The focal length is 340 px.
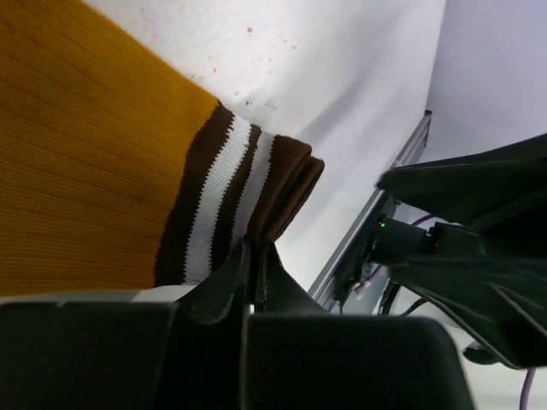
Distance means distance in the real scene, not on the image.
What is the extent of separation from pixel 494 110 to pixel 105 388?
65.3 centimetres

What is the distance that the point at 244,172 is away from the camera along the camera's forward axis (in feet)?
0.48

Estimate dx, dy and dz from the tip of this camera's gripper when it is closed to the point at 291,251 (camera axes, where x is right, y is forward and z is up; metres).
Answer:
(0.020, 0.111, -0.017)

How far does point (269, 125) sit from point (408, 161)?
1.446 ft

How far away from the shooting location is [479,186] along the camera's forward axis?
157 mm

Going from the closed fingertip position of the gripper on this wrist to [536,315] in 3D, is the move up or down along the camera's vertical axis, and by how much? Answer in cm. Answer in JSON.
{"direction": "down", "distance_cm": 2.5}

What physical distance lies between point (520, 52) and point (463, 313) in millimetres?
505

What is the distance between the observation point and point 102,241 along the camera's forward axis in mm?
108

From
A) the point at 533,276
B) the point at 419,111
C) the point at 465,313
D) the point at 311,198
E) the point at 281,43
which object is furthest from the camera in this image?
the point at 419,111

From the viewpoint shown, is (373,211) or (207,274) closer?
(207,274)

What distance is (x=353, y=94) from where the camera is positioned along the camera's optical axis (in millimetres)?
271

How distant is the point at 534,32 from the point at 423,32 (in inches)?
7.19

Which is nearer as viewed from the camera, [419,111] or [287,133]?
[287,133]

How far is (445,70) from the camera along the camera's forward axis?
0.54 m

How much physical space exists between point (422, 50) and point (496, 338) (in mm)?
394

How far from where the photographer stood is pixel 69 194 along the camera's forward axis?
0.312 feet

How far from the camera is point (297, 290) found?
88mm

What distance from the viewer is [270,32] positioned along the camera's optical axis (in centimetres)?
16.0

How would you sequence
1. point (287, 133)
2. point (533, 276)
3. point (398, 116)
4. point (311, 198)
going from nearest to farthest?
point (533, 276) → point (287, 133) → point (311, 198) → point (398, 116)

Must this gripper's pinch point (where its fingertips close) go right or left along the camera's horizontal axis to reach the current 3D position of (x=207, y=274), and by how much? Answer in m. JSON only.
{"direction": "left", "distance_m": 0.022}

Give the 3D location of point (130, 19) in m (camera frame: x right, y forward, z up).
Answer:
(-0.044, 0.102, 0.058)

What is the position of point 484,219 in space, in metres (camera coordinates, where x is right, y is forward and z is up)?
(0.113, 0.177, -0.006)

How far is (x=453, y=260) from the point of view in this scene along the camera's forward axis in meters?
0.12

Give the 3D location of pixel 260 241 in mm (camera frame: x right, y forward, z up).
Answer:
(-5, 138, -14)

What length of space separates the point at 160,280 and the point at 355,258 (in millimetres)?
307

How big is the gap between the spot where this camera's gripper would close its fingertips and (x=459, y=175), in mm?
98

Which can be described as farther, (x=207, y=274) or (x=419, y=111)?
(x=419, y=111)
